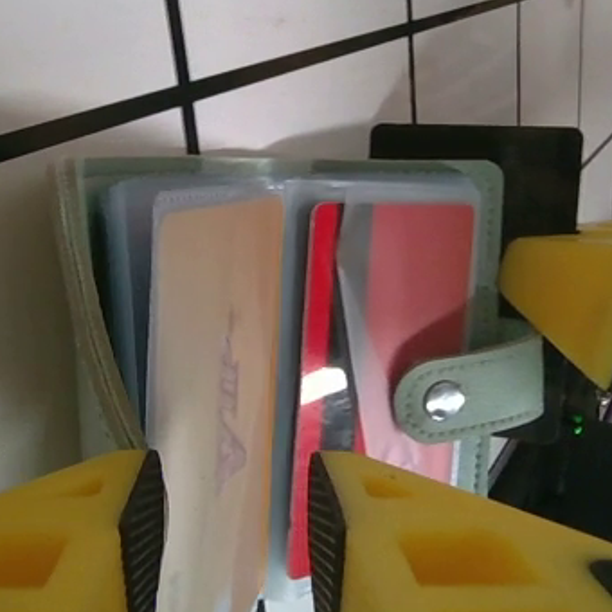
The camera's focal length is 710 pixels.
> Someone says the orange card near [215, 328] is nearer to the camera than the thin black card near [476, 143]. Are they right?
yes
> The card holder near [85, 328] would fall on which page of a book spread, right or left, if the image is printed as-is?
left
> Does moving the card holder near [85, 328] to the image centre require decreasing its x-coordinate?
no
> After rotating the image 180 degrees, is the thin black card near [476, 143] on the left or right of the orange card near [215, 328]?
left
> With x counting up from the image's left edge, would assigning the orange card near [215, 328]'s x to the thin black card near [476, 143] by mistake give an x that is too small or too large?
too small
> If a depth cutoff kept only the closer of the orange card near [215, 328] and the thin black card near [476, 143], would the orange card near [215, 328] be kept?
yes
